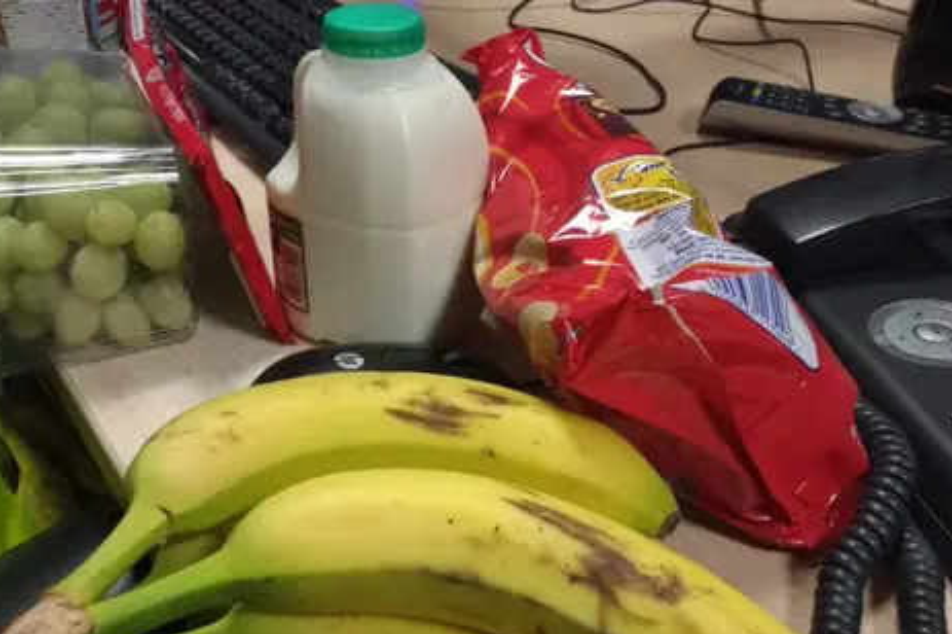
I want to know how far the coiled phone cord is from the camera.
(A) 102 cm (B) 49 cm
(B) 49 cm
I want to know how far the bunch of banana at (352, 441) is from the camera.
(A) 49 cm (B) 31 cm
(A) 49 cm
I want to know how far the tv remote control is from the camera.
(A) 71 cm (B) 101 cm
(A) 71 cm
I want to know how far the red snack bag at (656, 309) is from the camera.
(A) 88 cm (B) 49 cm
(B) 49 cm
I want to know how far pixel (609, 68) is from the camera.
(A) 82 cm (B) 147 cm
(A) 82 cm
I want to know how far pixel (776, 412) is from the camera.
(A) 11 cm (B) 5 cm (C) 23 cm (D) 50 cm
(D) 50 cm
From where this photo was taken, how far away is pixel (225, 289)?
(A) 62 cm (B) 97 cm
(A) 62 cm
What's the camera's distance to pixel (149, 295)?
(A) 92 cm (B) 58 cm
(B) 58 cm
